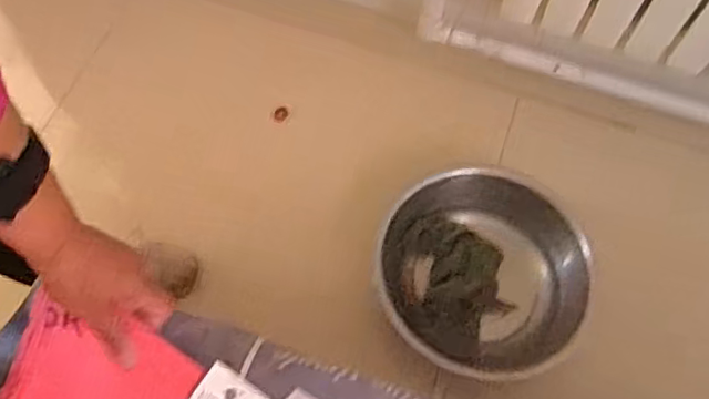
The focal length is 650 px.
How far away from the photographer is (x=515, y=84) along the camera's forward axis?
1.203 meters

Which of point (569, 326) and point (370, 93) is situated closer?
point (569, 326)

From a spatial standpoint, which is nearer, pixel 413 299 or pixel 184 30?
pixel 413 299

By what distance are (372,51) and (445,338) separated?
22.14 inches

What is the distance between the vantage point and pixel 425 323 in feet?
3.389

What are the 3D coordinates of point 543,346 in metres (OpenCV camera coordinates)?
(0.274, 0.213, 0.972)

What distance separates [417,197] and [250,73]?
452 mm

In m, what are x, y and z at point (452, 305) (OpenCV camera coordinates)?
(0.153, 0.165, 1.034)

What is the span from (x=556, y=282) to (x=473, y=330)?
0.145 m

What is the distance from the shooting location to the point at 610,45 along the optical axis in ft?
3.049

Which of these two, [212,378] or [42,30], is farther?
[42,30]

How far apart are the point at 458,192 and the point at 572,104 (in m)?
0.295

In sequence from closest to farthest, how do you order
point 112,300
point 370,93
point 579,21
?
1. point 112,300
2. point 579,21
3. point 370,93

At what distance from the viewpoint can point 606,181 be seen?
1237 millimetres

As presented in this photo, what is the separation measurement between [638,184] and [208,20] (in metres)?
0.893

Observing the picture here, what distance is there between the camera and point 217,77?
4.336 ft

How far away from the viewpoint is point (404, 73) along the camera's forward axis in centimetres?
123.2

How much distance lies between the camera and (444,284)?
1.045 m

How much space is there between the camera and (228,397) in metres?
0.486

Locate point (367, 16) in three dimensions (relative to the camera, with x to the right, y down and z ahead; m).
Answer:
(0.025, -0.353, 1.237)

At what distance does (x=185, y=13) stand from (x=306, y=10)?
0.262 m

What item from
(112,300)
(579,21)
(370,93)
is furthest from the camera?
(370,93)

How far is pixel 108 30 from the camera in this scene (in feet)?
4.411
